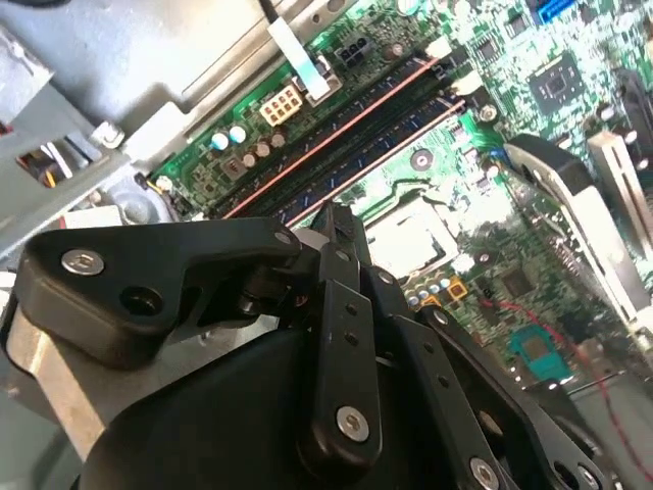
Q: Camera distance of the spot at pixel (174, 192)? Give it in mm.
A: It's roughly 223 millimetres from the lens.
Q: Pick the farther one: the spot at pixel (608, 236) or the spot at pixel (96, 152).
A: I think the spot at pixel (96, 152).
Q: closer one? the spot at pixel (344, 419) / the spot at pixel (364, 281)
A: It looks like the spot at pixel (344, 419) is nearer.
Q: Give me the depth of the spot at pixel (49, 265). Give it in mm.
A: Maybe 65 millimetres.
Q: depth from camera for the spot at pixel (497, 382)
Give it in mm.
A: It's roughly 98 millimetres from the lens.
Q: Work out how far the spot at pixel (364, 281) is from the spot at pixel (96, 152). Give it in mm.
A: About 175 millimetres.
